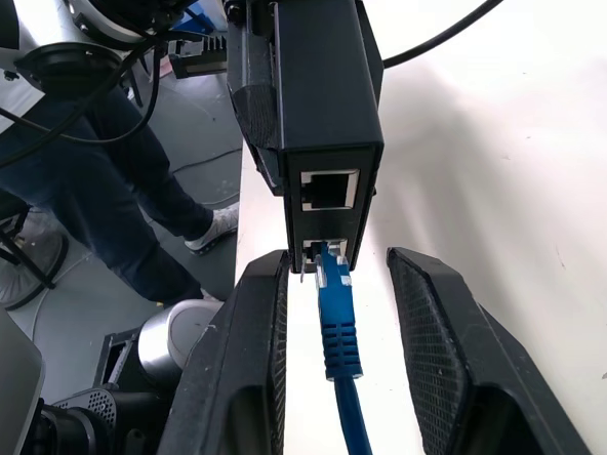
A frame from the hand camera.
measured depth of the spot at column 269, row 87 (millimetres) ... 105
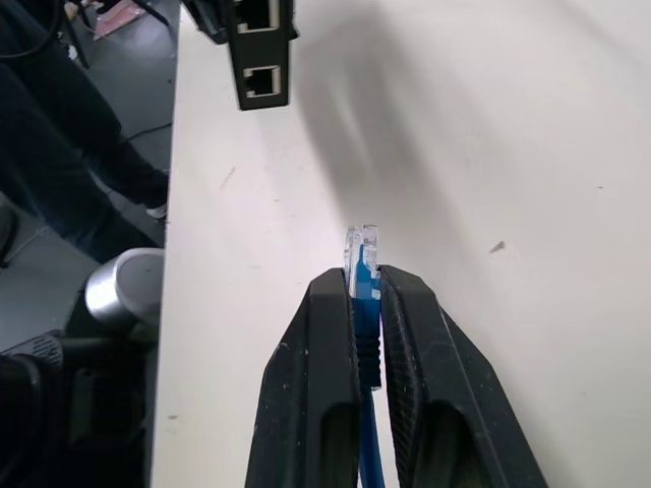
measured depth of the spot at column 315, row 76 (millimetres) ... 253
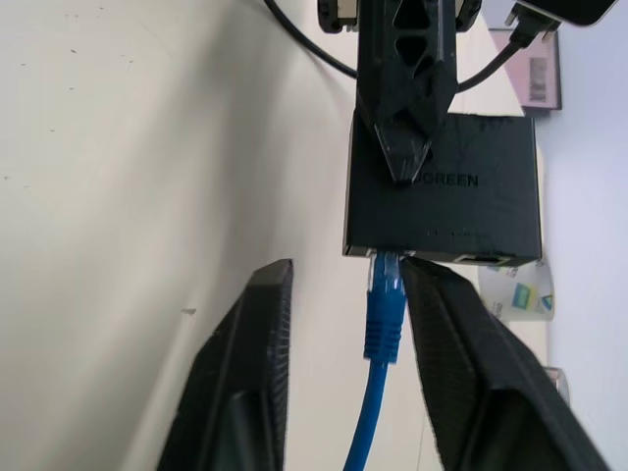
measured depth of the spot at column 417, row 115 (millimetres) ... 111
